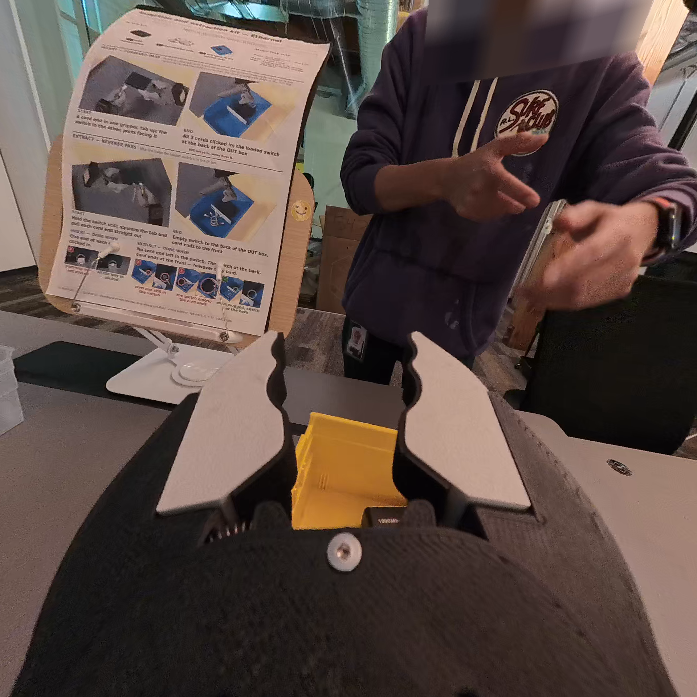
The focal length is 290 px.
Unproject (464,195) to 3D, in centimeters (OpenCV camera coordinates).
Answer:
(15.2, -20.0, 38.1)

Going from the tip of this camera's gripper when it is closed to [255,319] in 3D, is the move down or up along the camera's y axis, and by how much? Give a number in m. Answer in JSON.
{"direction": "up", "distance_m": 0.030}

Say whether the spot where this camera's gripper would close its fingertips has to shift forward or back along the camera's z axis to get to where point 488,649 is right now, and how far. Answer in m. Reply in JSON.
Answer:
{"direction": "back", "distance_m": 0.105}

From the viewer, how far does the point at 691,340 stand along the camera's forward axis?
2.265 feet

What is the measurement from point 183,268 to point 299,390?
0.863ft

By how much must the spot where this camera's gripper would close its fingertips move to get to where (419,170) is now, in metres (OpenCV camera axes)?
(0.104, -0.249, 0.275)

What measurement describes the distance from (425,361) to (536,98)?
58.3cm

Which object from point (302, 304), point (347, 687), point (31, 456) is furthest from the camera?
point (302, 304)

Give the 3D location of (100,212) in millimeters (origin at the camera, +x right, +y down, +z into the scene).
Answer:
(-314, -171, 369)

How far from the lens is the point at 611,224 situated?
0.945 ft

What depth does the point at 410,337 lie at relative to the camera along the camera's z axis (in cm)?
12.0

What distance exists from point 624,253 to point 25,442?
68.3 centimetres

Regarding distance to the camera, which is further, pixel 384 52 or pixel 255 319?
pixel 384 52

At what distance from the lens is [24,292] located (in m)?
2.331

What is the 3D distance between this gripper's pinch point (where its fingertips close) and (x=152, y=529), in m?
0.104

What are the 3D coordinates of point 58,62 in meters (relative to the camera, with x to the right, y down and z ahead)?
(-2.322, -2.296, 2.345)

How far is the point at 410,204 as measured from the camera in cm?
46.9

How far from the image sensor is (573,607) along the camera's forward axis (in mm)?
47

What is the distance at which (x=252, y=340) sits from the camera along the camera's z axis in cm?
37.4

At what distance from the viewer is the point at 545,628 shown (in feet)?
0.137

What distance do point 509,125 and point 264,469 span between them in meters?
0.622

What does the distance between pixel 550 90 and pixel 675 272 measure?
2.534 metres

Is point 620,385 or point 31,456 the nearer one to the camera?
point 31,456

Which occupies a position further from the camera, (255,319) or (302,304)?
(302,304)

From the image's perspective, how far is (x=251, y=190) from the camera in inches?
14.13

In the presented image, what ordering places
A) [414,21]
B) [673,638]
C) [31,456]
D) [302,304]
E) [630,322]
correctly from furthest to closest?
1. [302,304]
2. [630,322]
3. [414,21]
4. [31,456]
5. [673,638]

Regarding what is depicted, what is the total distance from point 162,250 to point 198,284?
6.3cm
